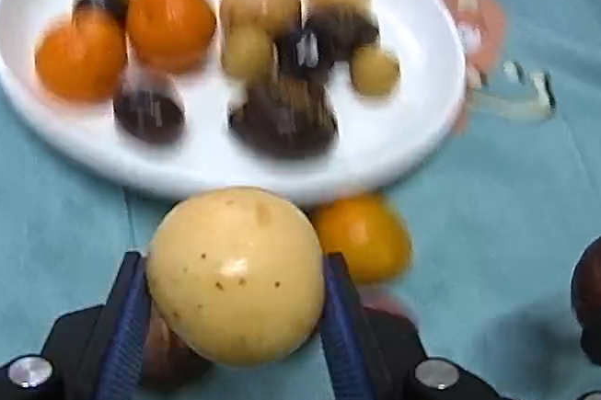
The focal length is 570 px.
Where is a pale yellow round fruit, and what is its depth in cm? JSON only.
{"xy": [236, 274], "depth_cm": 9.7}
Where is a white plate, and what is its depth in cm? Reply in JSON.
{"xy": [79, 133], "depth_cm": 21.9}
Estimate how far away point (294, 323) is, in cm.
10.2
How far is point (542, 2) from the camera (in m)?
0.370
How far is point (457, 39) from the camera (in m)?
0.294
